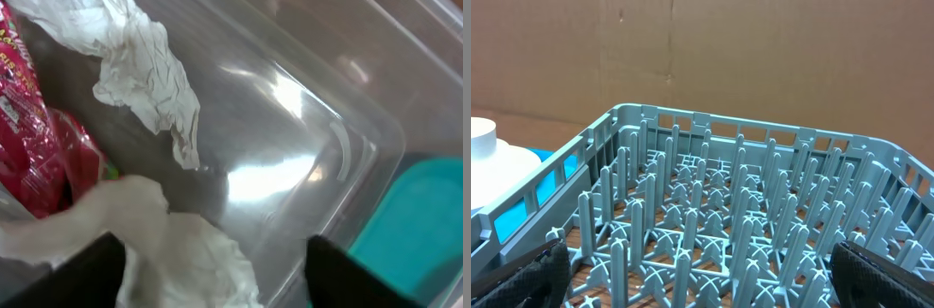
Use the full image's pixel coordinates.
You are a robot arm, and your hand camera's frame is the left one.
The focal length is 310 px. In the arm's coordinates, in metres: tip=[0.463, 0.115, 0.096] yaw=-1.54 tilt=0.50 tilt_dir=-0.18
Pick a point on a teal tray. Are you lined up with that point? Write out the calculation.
Teal tray: at (442, 214)
Spot straight below the gripper: (197, 198)
Error right in the image ≈ 0.167 m
Error up in the image ≈ -0.012 m
Image right, in the arm's axes = (cos(yaw), sin(yaw)) = (cos(-1.54), sin(-1.54)) = (0.031, -1.000)
Image up, in the arm's axes = (-sin(yaw), cos(yaw)) = (1.000, 0.031)
Move = error right · image right + error up · image up = 0.167 · (0.031, -1.000) + (-0.012) · (1.000, 0.031) = (-0.007, -0.167) m
Goal = tip + move = (0.463, 0.115) + (-0.007, -0.167) = (0.456, -0.052) m
Length of the move = √((-0.007)² + (-0.167)²) = 0.167 m
Lined up (within 0.02 m)? 0.167 ≥ 0.02, so no
